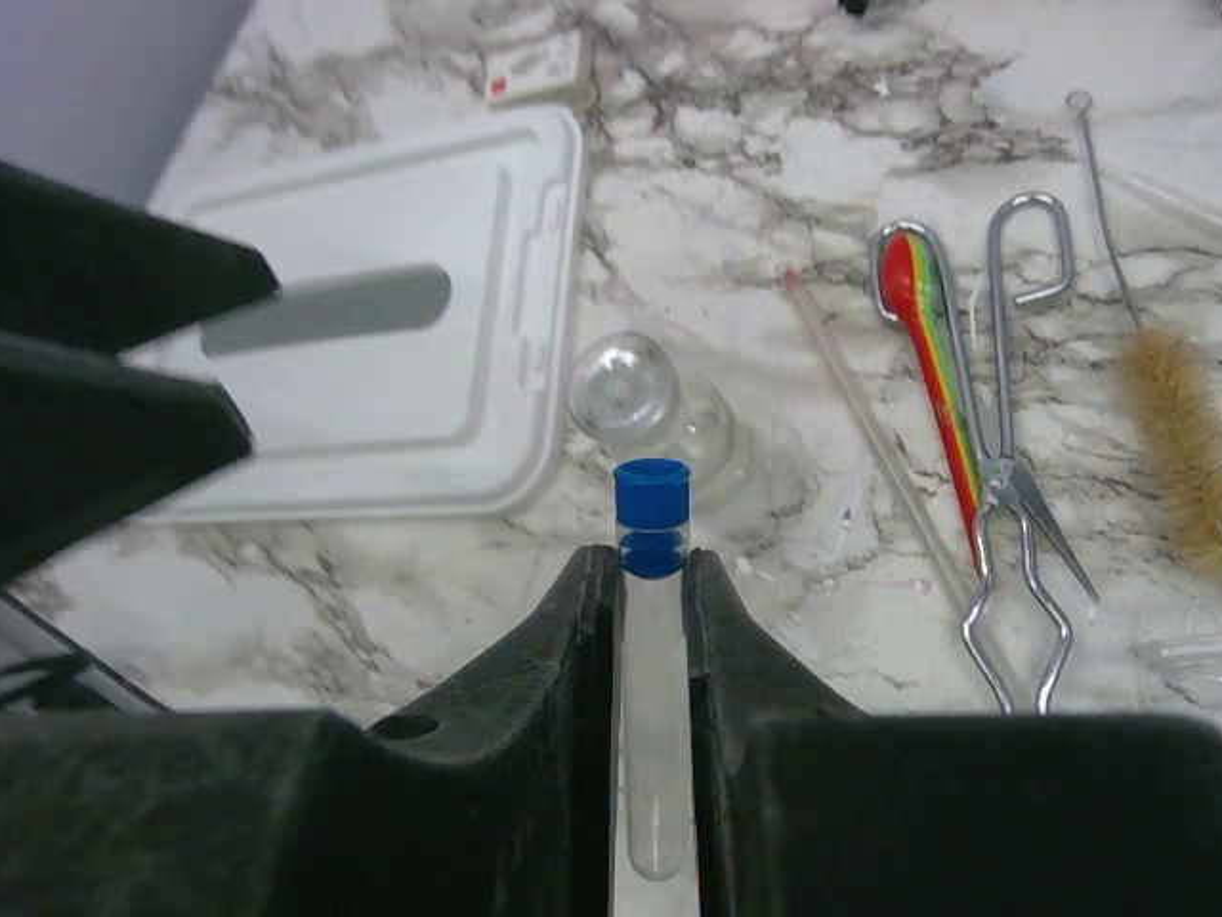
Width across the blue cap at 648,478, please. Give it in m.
Close to 0.012m.
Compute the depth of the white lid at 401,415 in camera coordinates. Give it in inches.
Its depth is about 15.8in.
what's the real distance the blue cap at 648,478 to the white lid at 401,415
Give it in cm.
Straight line: 29.7cm.
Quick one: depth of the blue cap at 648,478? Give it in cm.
Somewhere near 13.7cm.
